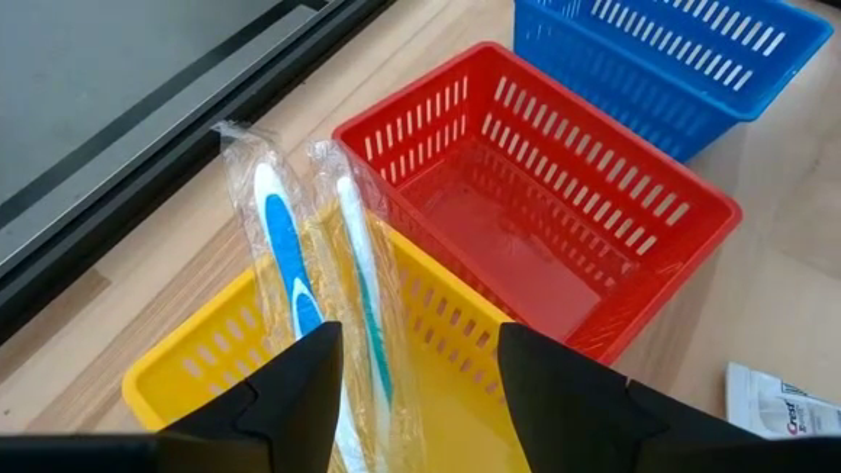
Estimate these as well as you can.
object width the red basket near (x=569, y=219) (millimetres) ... 151
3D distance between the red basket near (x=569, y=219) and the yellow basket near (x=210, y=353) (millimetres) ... 199
